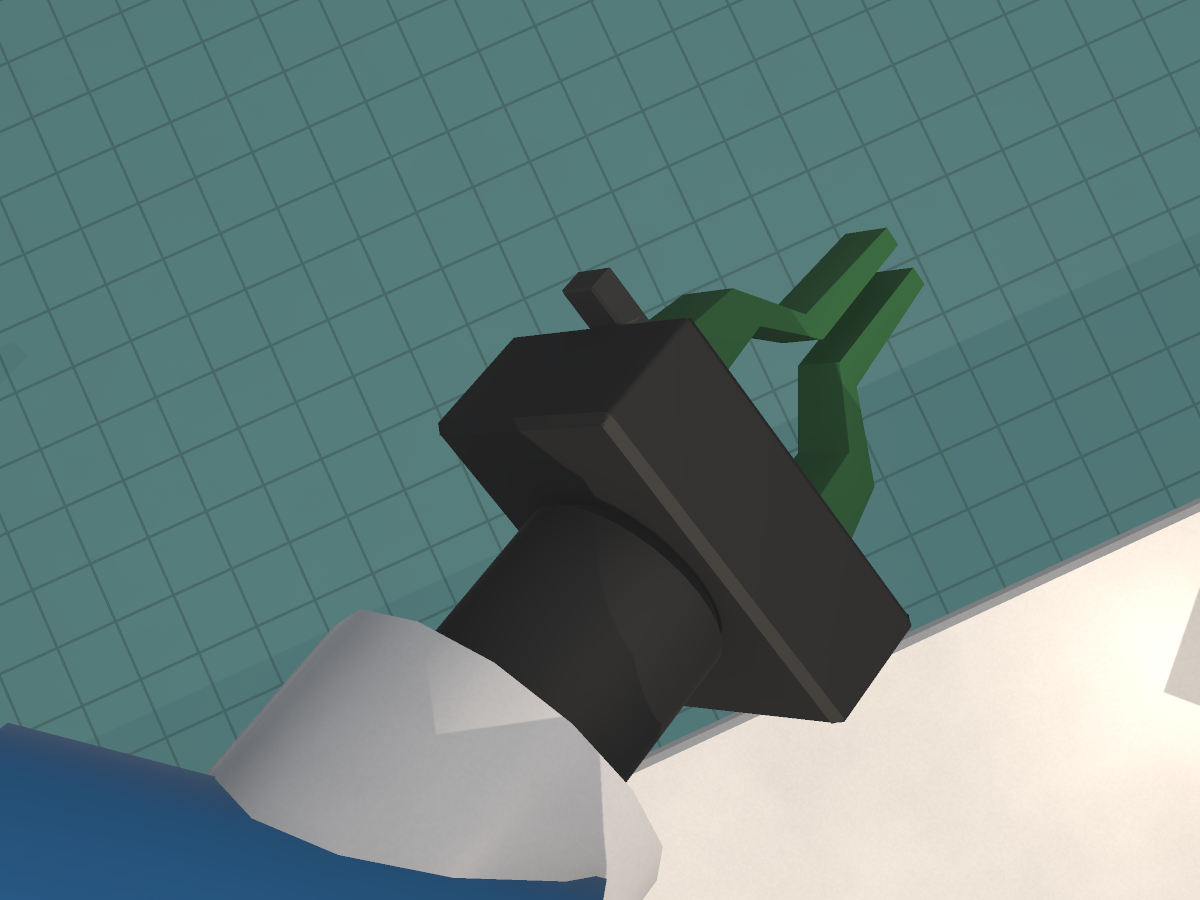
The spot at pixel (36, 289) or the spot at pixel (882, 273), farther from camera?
The spot at pixel (36, 289).
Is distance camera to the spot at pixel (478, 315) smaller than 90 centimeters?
No.
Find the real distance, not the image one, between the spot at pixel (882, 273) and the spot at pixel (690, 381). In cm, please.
8.2 centimeters.
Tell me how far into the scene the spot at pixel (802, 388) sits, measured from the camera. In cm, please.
42.6 centimeters.
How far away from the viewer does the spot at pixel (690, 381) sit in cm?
36.8 centimeters.
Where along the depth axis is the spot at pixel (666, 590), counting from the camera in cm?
37.2 centimeters.
